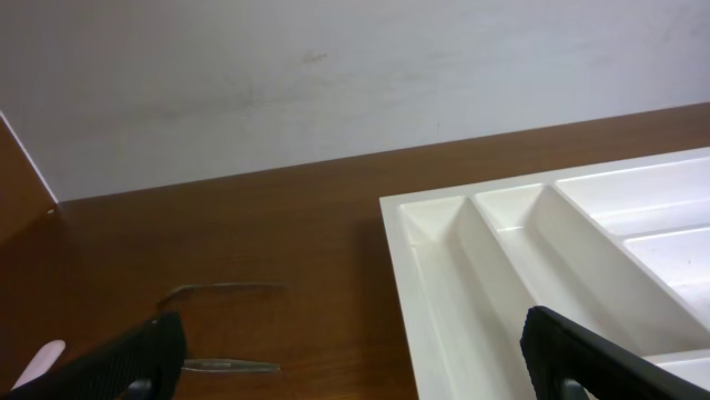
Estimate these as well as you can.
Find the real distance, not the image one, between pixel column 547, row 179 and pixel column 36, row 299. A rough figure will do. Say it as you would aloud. Sixty centimetres.
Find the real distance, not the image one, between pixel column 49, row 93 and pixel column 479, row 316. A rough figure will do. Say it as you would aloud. Sixty-nine centimetres.
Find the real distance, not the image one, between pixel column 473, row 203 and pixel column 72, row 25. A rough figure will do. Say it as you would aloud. Sixty-one centimetres.
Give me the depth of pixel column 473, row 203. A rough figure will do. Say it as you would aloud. Thirty-seven centimetres.
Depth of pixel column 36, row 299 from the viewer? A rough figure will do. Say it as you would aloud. Forty-two centimetres.
